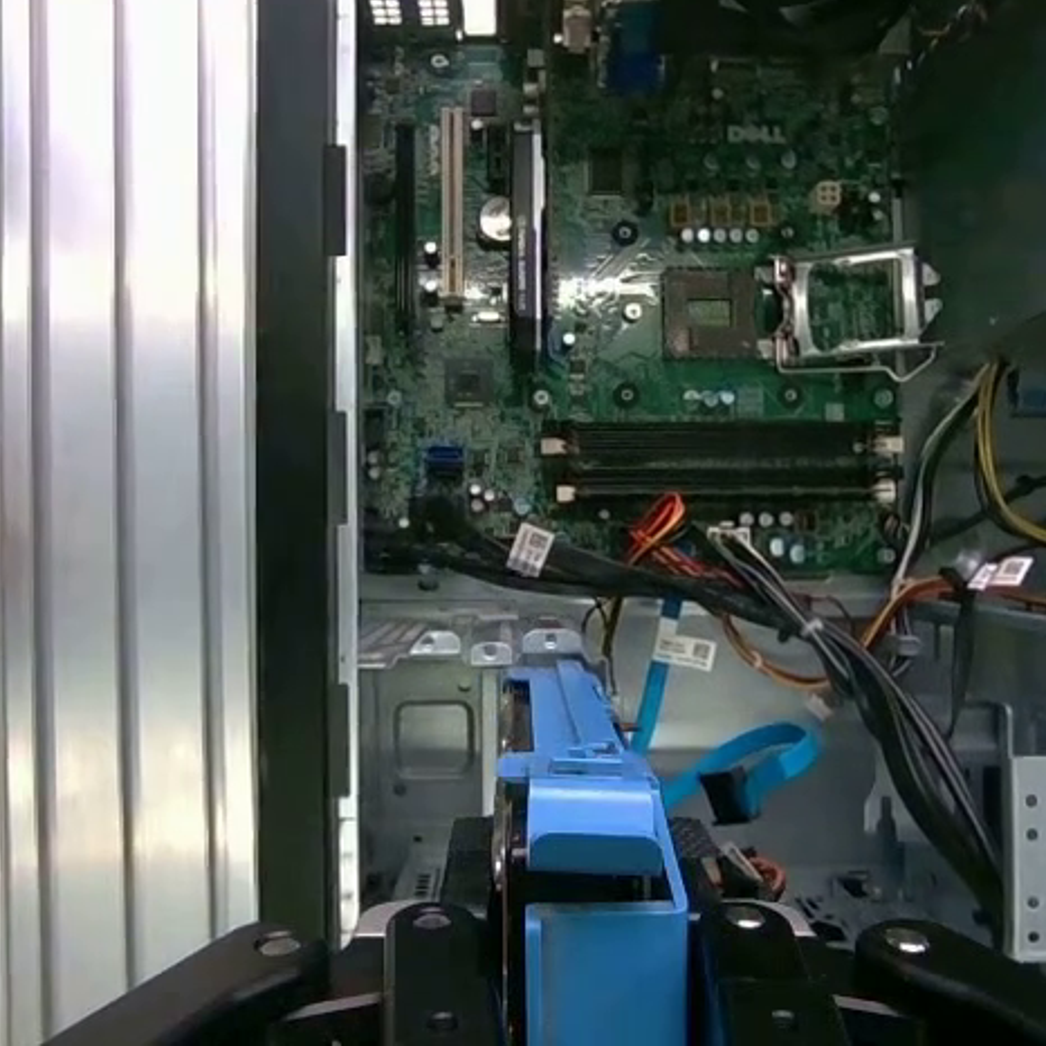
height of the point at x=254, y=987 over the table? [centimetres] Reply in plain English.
Its height is 32 cm.

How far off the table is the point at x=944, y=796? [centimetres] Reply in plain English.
Its height is 11 cm.

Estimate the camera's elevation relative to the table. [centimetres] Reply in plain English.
The camera is at 42 cm.

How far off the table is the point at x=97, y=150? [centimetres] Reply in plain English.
It's 0 cm up.

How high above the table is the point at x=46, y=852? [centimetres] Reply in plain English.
Its height is 0 cm.

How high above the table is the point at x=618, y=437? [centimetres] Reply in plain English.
It's 2 cm up.

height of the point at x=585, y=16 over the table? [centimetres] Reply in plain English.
It's 4 cm up.

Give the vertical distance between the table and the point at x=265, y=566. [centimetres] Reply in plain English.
Its height is 17 cm.

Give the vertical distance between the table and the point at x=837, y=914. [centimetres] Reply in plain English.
It's 3 cm up.

